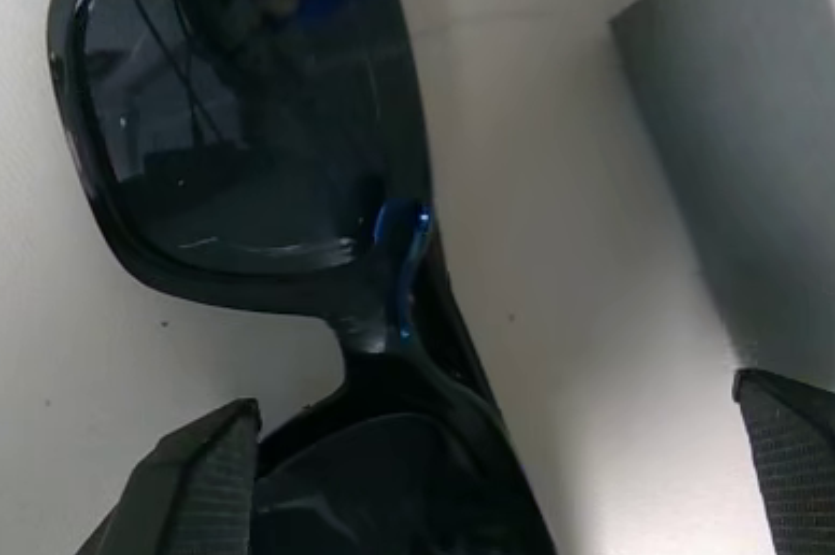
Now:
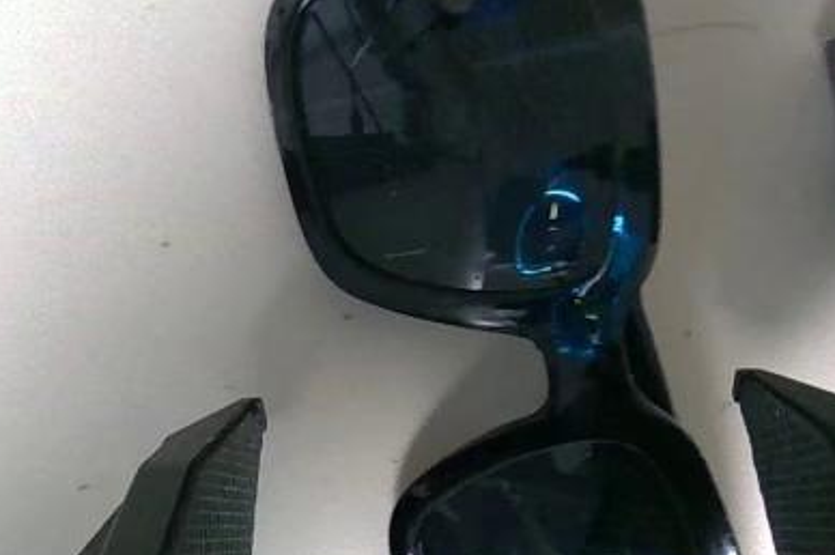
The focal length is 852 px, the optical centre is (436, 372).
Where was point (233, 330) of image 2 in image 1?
[47, 346]
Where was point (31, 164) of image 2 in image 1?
out of view
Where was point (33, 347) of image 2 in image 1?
out of view
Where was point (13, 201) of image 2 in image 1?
out of view
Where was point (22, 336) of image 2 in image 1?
out of view
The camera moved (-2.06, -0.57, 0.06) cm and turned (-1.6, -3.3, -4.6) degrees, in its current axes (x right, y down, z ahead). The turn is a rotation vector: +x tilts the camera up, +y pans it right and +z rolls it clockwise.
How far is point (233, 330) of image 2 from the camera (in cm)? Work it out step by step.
In image 1: (47, 346)
Lens distortion: small
With the camera's turn undone = (47, 346) rotated by (1.6, 3.3, 4.6) degrees = (108, 295)
Disparity in x = 108 - 233 = -125 px
Pixels from centre = 108 - 436 = -328 px
Depth = (focal length * move right - pixels from centre * move ahead) / disparity = (852 * (-2.06) - (-328) * 0.06) / (-125) = (-1755.12 - (-19.68)) / (-125) = -1735.44 / (-125) = 13.9 cm
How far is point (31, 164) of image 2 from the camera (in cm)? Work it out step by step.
In image 1: out of view, so can't triangulate
Depth by eye ≈ 13.1 cm
